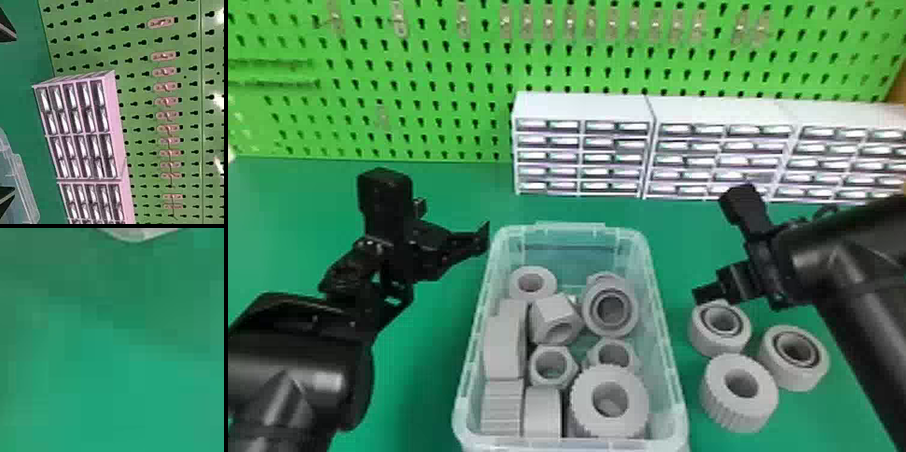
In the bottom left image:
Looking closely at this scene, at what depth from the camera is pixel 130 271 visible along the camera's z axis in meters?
0.310

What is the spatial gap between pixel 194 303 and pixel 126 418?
0.333 feet

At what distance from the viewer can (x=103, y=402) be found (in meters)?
0.302

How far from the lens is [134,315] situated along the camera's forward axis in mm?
311

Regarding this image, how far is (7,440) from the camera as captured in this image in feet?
0.903

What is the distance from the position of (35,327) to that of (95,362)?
48mm

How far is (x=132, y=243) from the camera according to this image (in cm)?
31.0

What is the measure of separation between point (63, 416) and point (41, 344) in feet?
0.166

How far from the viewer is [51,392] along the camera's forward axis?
0.941ft

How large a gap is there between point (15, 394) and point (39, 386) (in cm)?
1.6

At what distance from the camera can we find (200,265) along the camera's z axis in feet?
1.095

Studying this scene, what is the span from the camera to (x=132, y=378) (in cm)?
31.0

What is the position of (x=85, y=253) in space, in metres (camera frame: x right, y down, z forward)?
(-0.018, -0.058, 0.297)

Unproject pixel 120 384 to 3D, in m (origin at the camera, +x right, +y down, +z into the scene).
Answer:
(0.006, 0.031, 0.307)

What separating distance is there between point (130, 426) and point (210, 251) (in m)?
0.148

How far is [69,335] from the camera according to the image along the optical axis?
0.293 m

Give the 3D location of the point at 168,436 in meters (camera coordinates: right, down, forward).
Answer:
(0.042, 0.072, 0.322)
